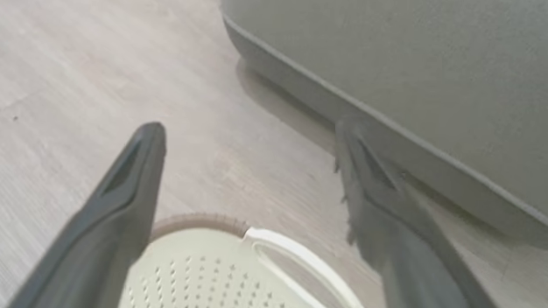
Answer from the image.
Operator: Please report the distance between the lens and the surface at <124, 67>. Roughly is fine.
Robot: 67 centimetres
Operator: the depth at the surface at <199, 261>? Roughly is fine.
Robot: 39 centimetres
Operator: When you look at this picture and think about how far things are from the camera, which would you say is nearer, the surface at <245, 187> or the surface at <399, 24>?
Robot: The surface at <399, 24>
Operator: Is it the case that the surface at <279, 216> is closer to the camera than the surface at <122, 14>?
Robot: Yes
Operator: How far away does the surface at <315, 290> sit from the point where this was shot? Roughly is fine.
Robot: 36 centimetres
